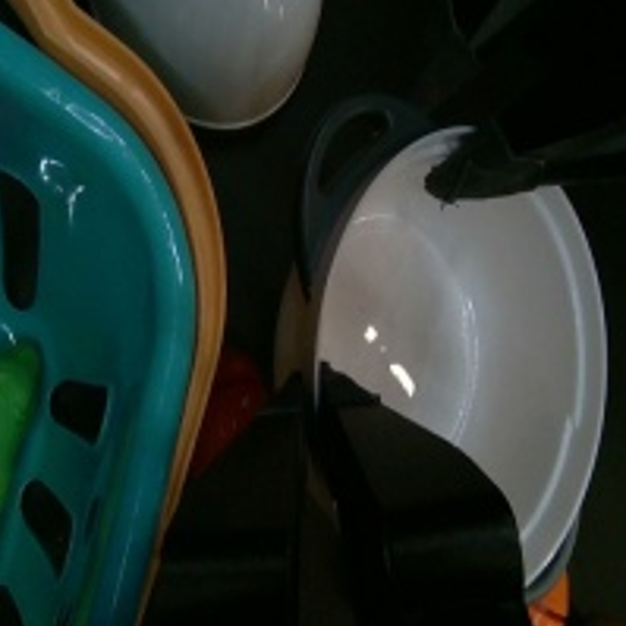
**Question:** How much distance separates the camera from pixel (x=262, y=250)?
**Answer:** 10.5 inches, roughly.

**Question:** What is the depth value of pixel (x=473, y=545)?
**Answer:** 2.8 inches, roughly.

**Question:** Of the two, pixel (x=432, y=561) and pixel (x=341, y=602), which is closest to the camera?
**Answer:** Pixel (x=432, y=561) is in front.

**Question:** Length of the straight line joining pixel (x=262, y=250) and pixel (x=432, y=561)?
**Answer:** They're about 8.2 inches apart.

